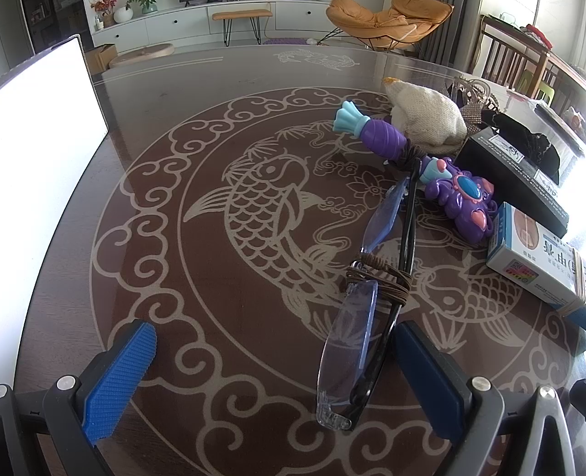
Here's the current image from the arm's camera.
Looking through the camera, the spot at pixel (177, 71) is about 297 millimeters away.
The spot at pixel (476, 59) and the purple toy wand at (430, 167) sit about 2462 millimeters from each other.
Measured from the camera, the purple toy wand at (430, 167) is 156 millimeters away.
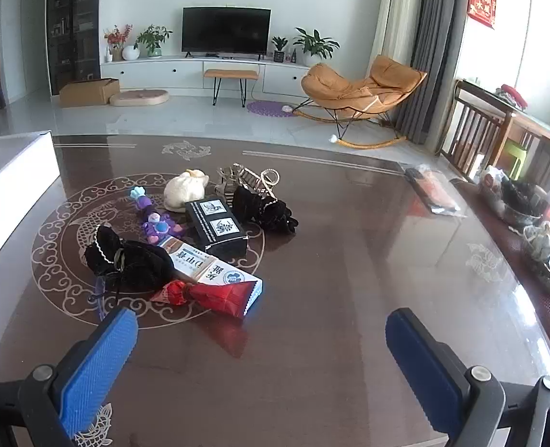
Looking through the camera, the red crinkly snack packet at (224, 295) is about 275 millimeters away.
The spot at pixel (170, 426) and the red crinkly snack packet at (224, 295) sit about 138 millimeters from each other.
Measured from the camera, the spot at pixel (42, 117) is 2236 millimeters away.
